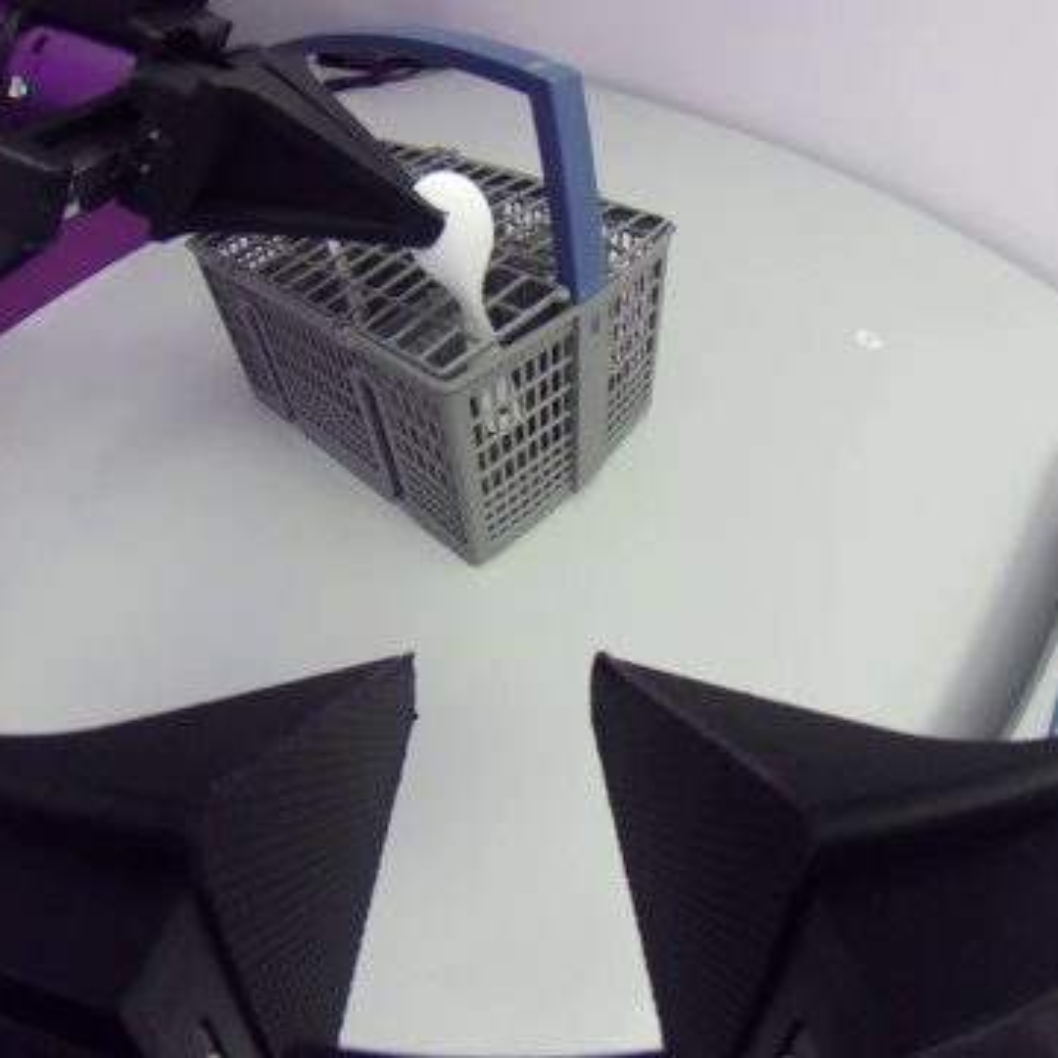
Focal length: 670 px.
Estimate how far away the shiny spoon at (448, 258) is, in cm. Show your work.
Actual span ~ 2.3 cm
Edges: (415, 258), (489, 258)
Apparent span = 489 - 415 = 74 px
Distance from the camera = focal length * actual span / apparent span = 670 * 2.3 / 74 = 20.8 cm
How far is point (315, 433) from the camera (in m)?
0.36
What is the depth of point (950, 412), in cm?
36.1
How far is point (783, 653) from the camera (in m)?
0.28
